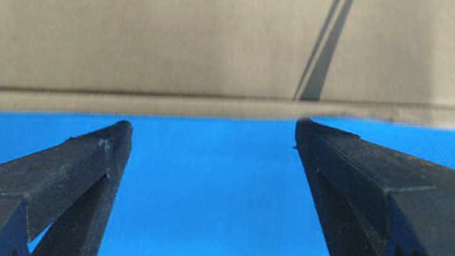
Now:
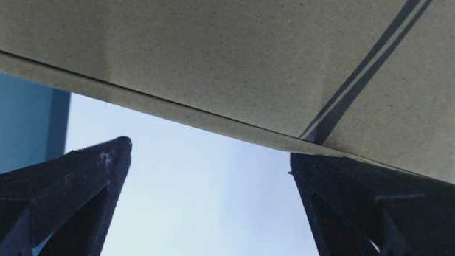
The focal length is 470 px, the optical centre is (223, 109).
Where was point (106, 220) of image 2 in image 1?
on the gripper
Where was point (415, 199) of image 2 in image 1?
on the gripper
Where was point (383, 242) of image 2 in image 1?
on the gripper
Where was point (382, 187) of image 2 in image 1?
on the gripper
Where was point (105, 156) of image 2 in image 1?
on the gripper
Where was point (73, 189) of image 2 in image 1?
on the gripper
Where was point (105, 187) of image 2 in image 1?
on the gripper
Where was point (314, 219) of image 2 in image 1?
on the gripper
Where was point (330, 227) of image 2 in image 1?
on the gripper
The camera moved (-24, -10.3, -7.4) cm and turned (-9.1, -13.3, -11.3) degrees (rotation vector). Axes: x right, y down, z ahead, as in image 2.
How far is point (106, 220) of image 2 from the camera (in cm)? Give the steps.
Same point in image 1: it moves with the camera, so can't triangulate
Estimated depth ≈ 14.0 cm
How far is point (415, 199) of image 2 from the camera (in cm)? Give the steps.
Same point in image 1: it moves with the camera, so can't triangulate
Estimated depth ≈ 9.3 cm
